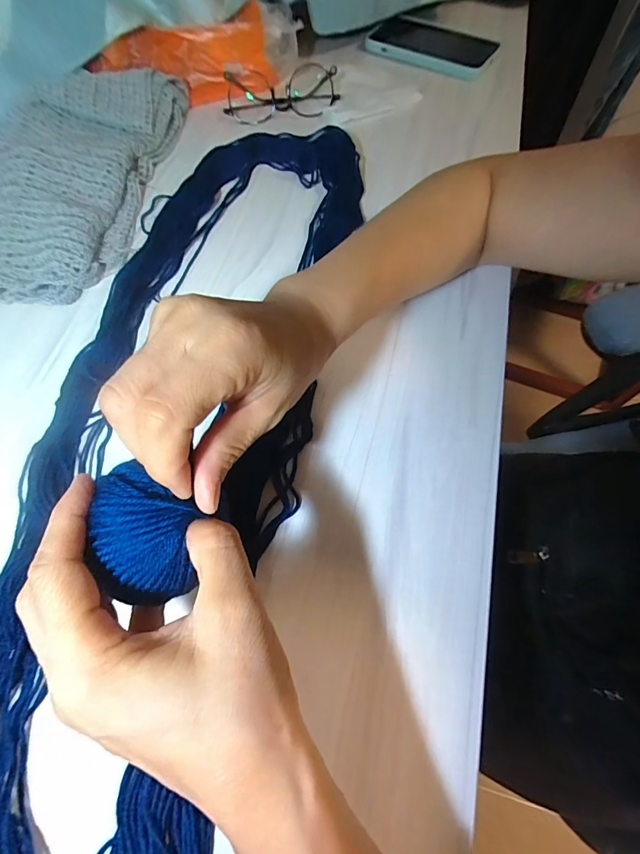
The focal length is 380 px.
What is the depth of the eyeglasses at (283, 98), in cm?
44.3
